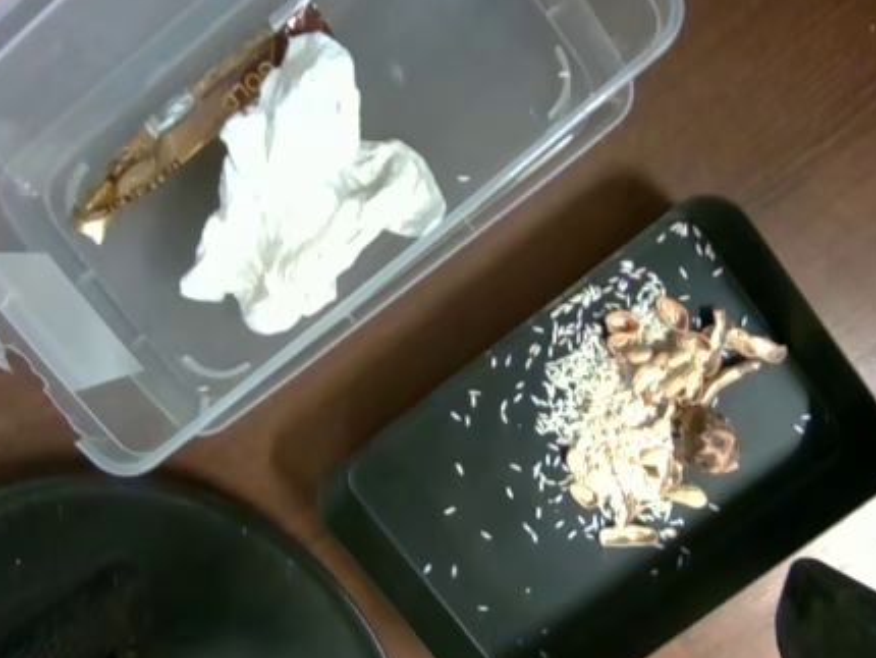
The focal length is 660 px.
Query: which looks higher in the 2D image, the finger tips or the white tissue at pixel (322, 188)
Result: The white tissue at pixel (322, 188).
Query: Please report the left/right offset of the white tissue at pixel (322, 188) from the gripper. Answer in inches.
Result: Left by 2.8 inches.
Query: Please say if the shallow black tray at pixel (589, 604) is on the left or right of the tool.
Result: Right.
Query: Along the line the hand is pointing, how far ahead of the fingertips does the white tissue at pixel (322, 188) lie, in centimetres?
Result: 26.5 centimetres.
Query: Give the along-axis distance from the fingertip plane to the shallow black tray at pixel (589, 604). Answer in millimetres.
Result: 221 millimetres.
